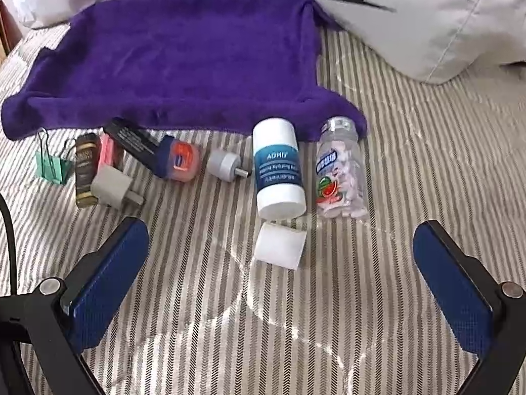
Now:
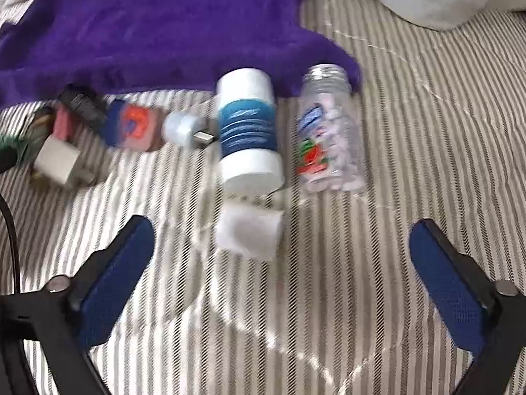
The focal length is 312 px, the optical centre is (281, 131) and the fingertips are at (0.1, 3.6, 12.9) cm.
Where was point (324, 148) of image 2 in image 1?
[338, 184]
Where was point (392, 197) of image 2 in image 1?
[389, 223]
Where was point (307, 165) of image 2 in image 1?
[324, 197]
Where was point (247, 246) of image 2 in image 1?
[276, 259]
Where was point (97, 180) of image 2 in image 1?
[144, 203]
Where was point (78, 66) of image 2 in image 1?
[119, 100]
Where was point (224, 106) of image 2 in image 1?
[259, 149]
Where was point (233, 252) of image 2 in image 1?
[265, 263]
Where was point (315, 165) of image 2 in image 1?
[331, 197]
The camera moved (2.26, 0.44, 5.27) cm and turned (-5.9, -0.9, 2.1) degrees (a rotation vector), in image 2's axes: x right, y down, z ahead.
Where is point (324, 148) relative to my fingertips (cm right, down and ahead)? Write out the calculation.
Same point in image 1: (338, 184)
Lens distortion: too large to triangulate
Depth by eye ≈ 17.1 cm
Right of the camera = (x - centre x) × depth / focal length = (324 - 281) × 17.1 / 312 = 2.4 cm
Down from the camera = (y - centre y) × depth / focal length = (148 - 131) × 17.1 / 312 = 0.9 cm
From the fingertips = (right, down, depth) - fingertips = (2.4, 0.9, 17.1) - (0.1, 3.6, 12.9) = (2.3, -2.7, 4.2) cm
Between the fingers? no
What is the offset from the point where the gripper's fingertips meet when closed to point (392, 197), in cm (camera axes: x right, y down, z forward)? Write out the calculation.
Same point in image 1: (389, 223)
Lens distortion: too large to triangulate
Depth by eye ≈ 18.5 cm
Right of the camera ≈ 7.0 cm
Down from the camera ≈ 4.1 cm
From the fingertips = (right, down, depth) - fingertips = (7.0, 4.1, 18.5) - (0.1, 3.6, 12.9) = (6.9, 0.5, 5.6) cm
Between the fingers? no
